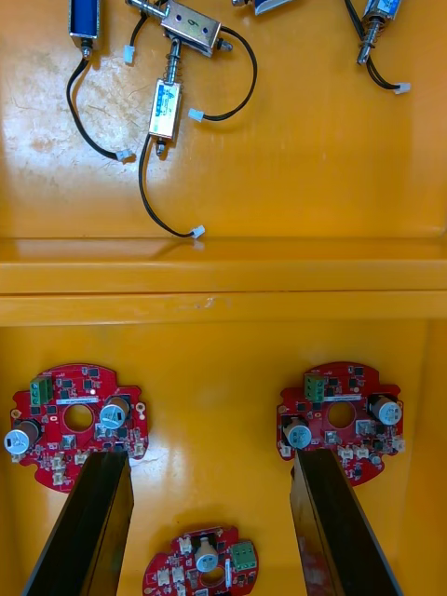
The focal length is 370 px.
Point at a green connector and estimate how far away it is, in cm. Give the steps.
Position in the image: (244, 555)
Edges: (232, 559), (254, 553)
Apparent size = √((254 − 232)² + (559 − 553)²) = 23 px
Actual size ≈ 1.8 cm
Distance = focal length × actual size ÷ apparent size = 370 × 1.8 ÷ 23 = 29.0 cm
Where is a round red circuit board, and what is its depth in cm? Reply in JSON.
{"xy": [58, 456], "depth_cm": 24.8}
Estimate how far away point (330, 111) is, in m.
0.217
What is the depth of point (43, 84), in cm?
20.7
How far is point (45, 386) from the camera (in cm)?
23.8
